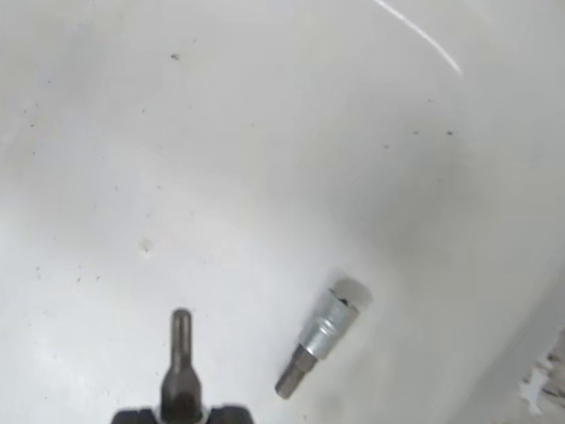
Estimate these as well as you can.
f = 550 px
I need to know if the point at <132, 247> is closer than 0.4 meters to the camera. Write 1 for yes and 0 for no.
1
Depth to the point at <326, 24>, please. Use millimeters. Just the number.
177
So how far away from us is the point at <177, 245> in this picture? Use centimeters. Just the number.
18.4
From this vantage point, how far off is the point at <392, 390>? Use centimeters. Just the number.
18.3
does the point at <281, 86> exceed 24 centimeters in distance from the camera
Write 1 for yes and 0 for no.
0
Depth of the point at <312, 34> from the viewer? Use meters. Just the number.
0.177
